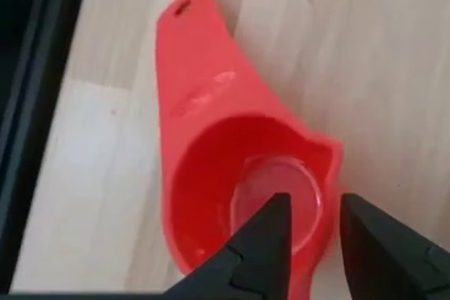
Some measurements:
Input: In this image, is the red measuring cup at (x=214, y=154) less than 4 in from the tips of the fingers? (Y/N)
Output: Y
